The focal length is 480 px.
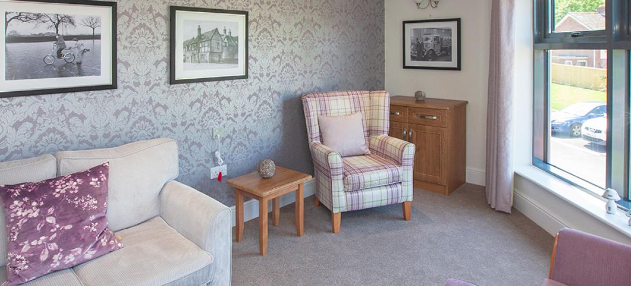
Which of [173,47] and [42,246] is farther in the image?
[173,47]

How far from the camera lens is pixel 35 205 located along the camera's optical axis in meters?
2.12

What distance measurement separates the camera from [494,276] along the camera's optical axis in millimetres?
2883

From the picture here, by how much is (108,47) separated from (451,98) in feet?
10.7

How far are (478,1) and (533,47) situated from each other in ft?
2.78

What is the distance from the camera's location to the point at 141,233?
251cm

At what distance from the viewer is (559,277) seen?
1979 mm

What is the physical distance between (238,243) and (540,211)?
2284 mm

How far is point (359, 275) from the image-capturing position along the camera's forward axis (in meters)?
2.92

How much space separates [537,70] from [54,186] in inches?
141

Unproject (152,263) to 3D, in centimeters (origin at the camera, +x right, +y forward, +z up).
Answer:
(-74, 218, -55)

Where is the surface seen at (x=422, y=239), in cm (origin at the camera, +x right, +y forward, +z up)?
(76, 343, -69)

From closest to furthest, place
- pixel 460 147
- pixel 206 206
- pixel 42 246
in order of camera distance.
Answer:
pixel 42 246 < pixel 206 206 < pixel 460 147

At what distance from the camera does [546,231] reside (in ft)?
11.6

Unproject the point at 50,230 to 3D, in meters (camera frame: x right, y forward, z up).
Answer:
(-1.17, 2.11, -0.38)

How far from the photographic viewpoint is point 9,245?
6.70 feet

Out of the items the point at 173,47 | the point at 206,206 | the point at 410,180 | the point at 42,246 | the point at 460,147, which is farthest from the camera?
the point at 460,147

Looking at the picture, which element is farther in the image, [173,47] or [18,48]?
[173,47]

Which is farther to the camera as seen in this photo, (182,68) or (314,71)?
(314,71)

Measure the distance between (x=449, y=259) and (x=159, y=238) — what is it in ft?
5.98

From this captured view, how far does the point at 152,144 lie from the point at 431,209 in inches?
93.5

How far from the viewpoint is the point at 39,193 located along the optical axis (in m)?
2.15

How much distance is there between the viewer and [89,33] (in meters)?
2.75
